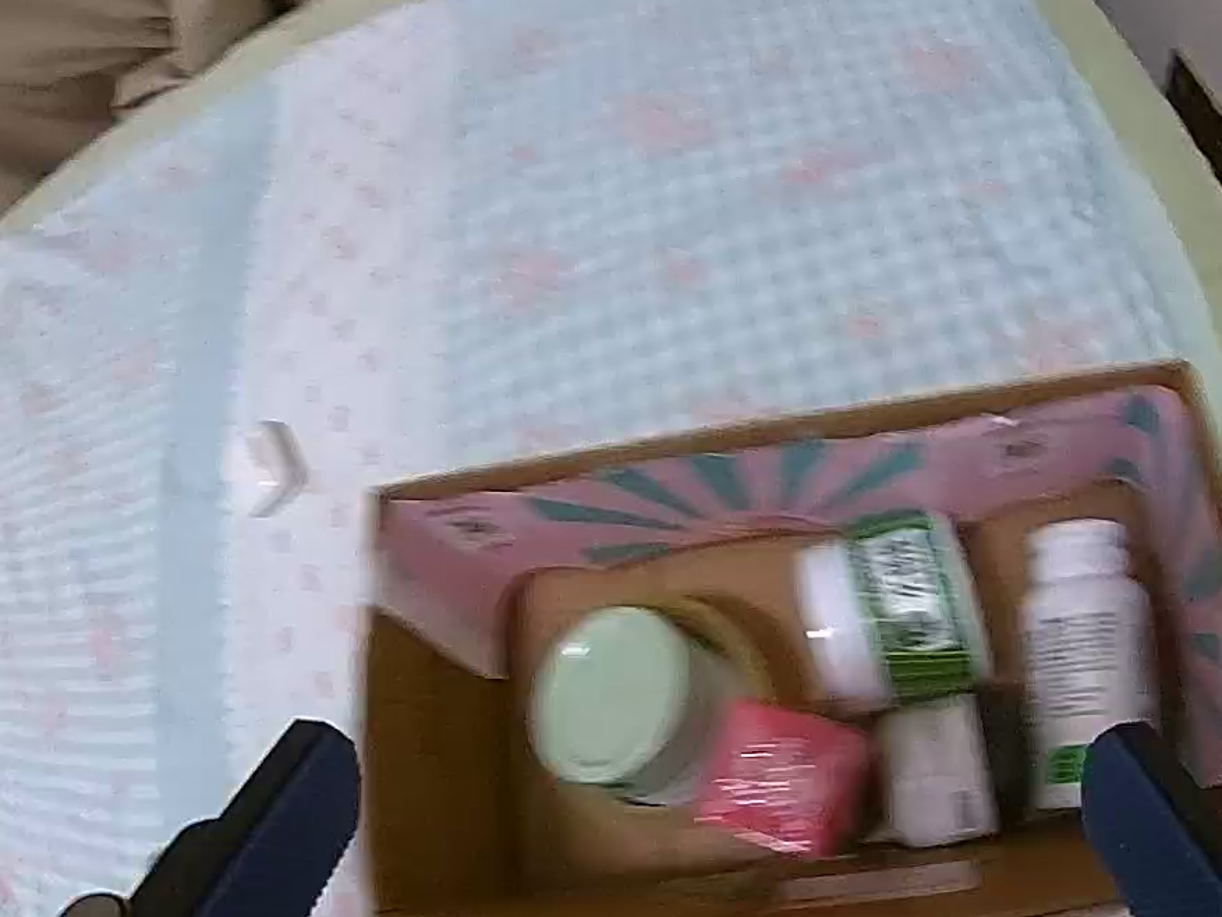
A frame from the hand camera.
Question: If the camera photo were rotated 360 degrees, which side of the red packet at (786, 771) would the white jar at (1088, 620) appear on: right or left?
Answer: right

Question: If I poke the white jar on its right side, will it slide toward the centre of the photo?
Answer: yes

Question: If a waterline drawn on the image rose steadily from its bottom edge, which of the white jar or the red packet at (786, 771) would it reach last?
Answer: the white jar

